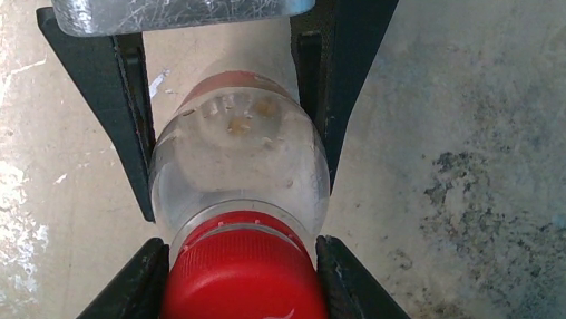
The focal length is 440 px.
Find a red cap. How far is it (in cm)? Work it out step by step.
Pixel: (243, 311)
Opposite edges: (165, 295), (322, 295)
Size in pixels = 322 - 165 = 157 px
True size ~ 2.9 cm
Depth = focal length * true size / size in pixels = 440 * 2.9 / 157 = 8.1 cm
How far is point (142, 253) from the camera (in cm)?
8.1
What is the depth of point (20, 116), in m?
0.30
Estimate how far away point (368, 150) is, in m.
0.34
